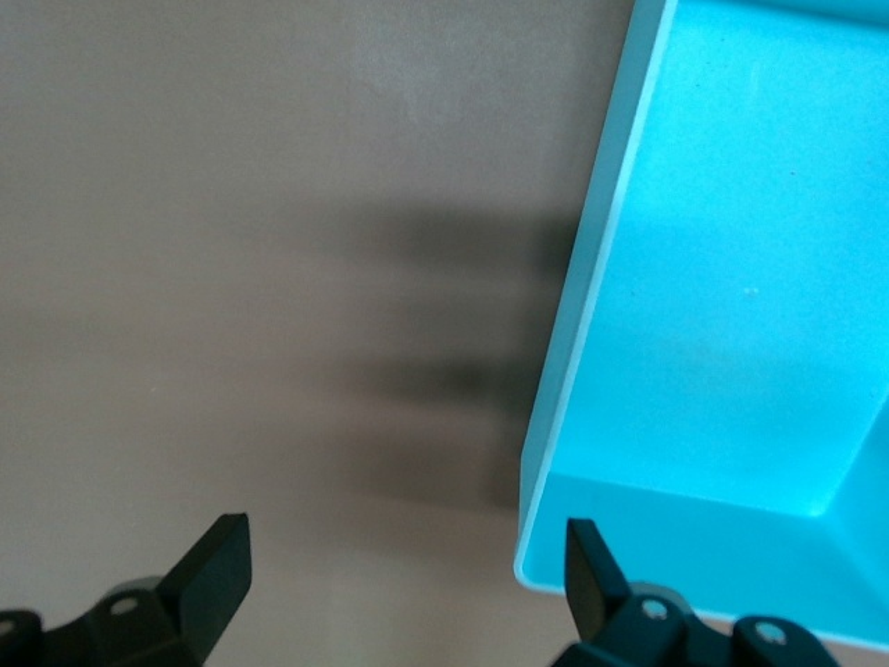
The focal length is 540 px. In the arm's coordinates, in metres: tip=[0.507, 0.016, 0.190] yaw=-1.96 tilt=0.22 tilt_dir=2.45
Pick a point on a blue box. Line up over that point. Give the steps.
Blue box: at (711, 416)
Going straight down, the gripper lands at: (447, 332)
Error right in the picture ≈ 0.176 m
Error up in the picture ≈ -0.057 m
Picture right, in the arm's axes = (cos(yaw), sin(yaw)) = (cos(-1.96), sin(-1.96)) = (-0.379, -0.925)
Picture up, in the arm's axes = (-sin(yaw), cos(yaw)) = (0.925, -0.379)
Move = error right * picture right + error up * picture up = 0.176 * (-0.379, -0.925) + (-0.057) * (0.925, -0.379) = (-0.119, -0.141) m
New position = tip + move = (0.507, 0.016) + (-0.119, -0.141) = (0.388, -0.125) m
Distance to move = sqrt((-0.119)^2 + (-0.141)^2) = 0.185 m
Already lined up (within 0.02 m)? 0.185 >= 0.02, so no
